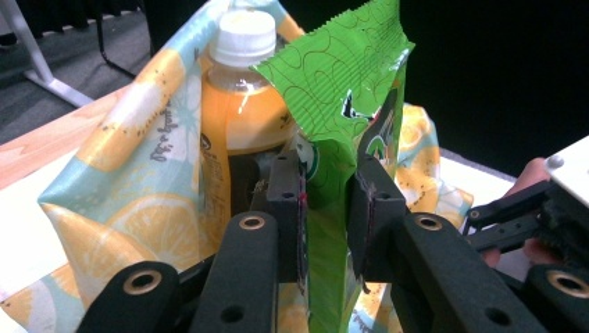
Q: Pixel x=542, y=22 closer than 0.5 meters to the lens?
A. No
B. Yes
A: A
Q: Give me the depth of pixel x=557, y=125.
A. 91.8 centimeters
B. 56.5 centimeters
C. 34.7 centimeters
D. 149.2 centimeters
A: A
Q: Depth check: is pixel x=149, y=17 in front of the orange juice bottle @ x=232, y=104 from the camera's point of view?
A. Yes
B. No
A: B
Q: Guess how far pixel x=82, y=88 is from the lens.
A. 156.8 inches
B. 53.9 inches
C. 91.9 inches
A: B
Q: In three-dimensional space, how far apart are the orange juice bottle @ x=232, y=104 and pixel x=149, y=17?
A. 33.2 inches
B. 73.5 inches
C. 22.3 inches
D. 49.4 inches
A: D
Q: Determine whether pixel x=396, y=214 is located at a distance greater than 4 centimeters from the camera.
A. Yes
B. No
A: A
